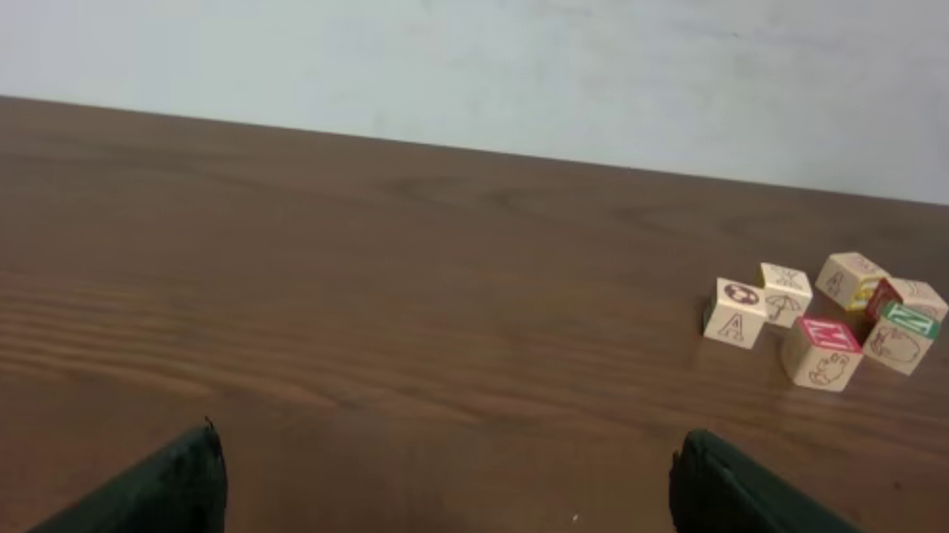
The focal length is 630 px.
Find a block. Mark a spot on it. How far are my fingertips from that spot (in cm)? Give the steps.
Where the fingertips would meet: at (445, 461), depth ≈ 9.5 cm
Block: at (735, 317), depth ≈ 38.4 cm
Forward = object depth − fingertip depth = 38.4 − 9.5 = 28.9 cm
Right of the fingertips ≈ 17.7 cm
Down from the fingertips ≈ 1.4 cm
Total distance = √(forward² + right² + down²) = √(28.9² + 17.7² + 1.4²) = 33.9 cm
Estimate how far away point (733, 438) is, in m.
0.326
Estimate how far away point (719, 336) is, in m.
0.395
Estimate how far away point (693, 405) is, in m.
0.344
